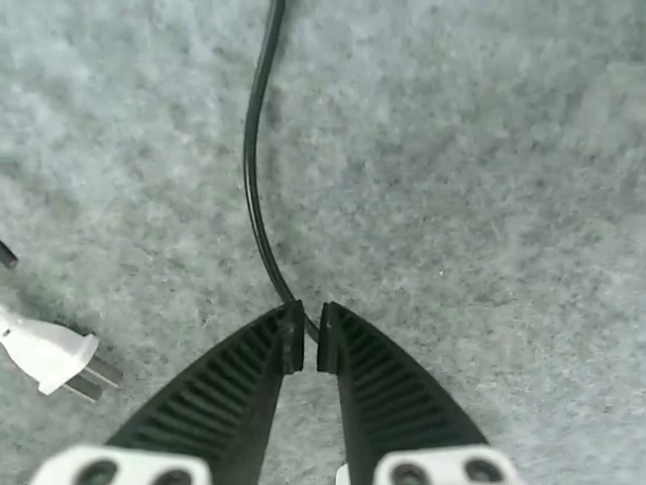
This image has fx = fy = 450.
How far is the spot at column 331, row 179 to the spot at column 432, row 310, in m? Tell me briefly.
Answer:
They're about 0.056 meters apart.
how far away is the spot at column 331, row 179 from the camera in this shot
Give it in m. Tell me briefly.
Answer:
Maybe 0.133 meters.
Tell me the distance from the viewpoint to the spot at column 432, row 310. Give it in m. Tell me briefly.
Answer:
That's 0.151 meters.
Please give distance of the spot at column 616, row 434 from the spot at column 282, row 251. Give it in m. Tell me briefly.
Answer:
Straight line: 0.145 meters.
Need depth of the spot at column 282, row 251 from the camera. Give it in m. Tell me briefly.
Answer:
I'd say 0.143 meters.
Give the depth of the spot at column 189, row 162 relative to the camera. Give it in m. Tell me briefly.
Answer:
It's 0.132 meters away.
Estimate the camera's range to the spot at column 616, row 434. Give it in m. Tell me briefly.
Answer:
I'd estimate 0.173 meters.
The spot at column 276, row 467: more than 0.081 meters from the lens or not?
Answer:
yep
